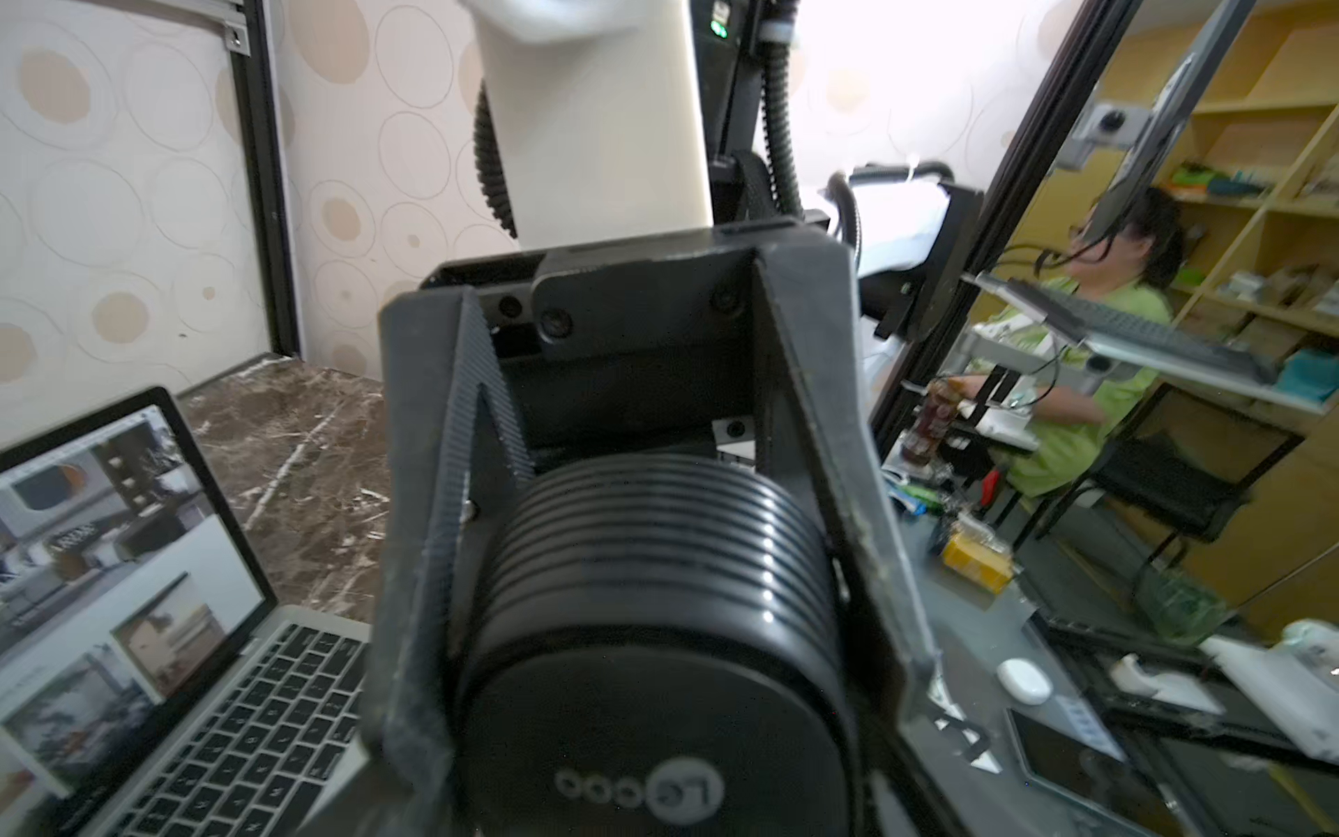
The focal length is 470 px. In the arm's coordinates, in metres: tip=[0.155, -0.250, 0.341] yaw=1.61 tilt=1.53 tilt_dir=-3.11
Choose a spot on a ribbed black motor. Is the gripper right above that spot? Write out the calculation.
Ribbed black motor: at (651, 580)
Going straight down, the gripper lands at: (663, 682)
Error right in the image ≈ -0.012 m
Error up in the image ≈ -0.020 m (measured in the arm's xy plane; from this camera angle, the point appears above the landing spot)
Image right, in the arm's axes = (cos(yaw), sin(yaw)) = (cos(1.61), sin(1.61)) = (-0.039, 0.999)
Image up, in the arm's axes = (-sin(yaw), cos(yaw)) = (-0.999, -0.039)
Move = error right * image right + error up * image up = -0.012 * (-0.039, 0.999) + (-0.020) * (-0.999, -0.039) = (0.020, -0.011) m
New position = tip + move = (0.155, -0.250) + (0.020, -0.011) = (0.175, -0.261) m
Distance to move = sqrt(0.020^2 + (-0.011)^2) = 0.023 m
Lined up (within 0.02 m)? 0.023 >= 0.02, so no
